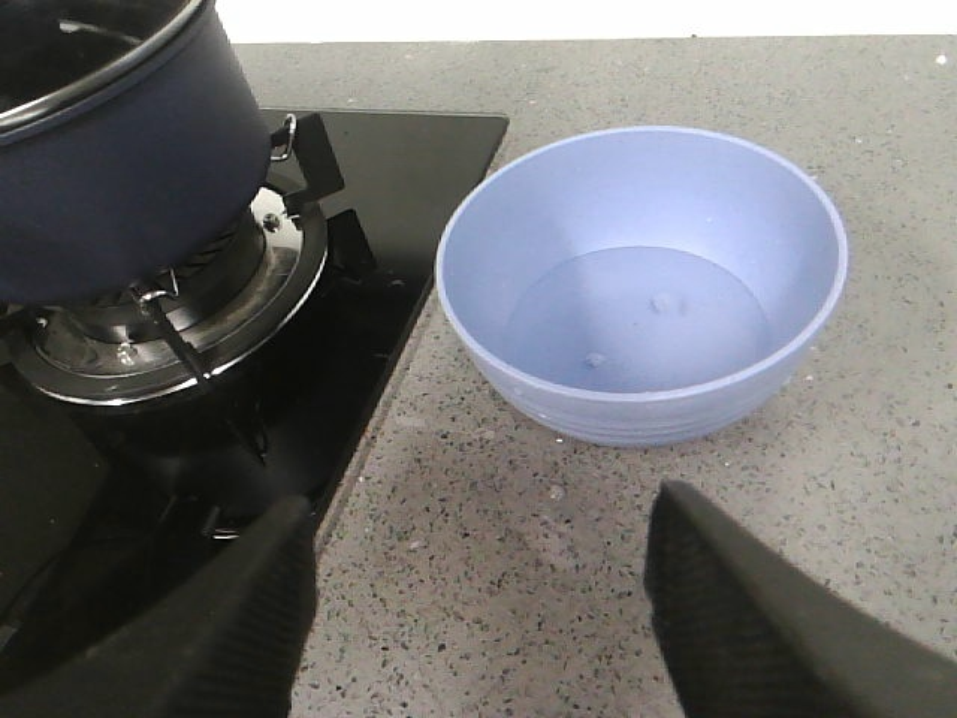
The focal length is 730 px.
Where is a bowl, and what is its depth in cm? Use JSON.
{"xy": [639, 280], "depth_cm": 34.1}
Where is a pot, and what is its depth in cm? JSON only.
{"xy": [135, 135], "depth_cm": 27.4}
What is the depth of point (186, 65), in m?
0.283
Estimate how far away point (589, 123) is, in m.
0.457
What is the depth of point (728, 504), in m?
0.276
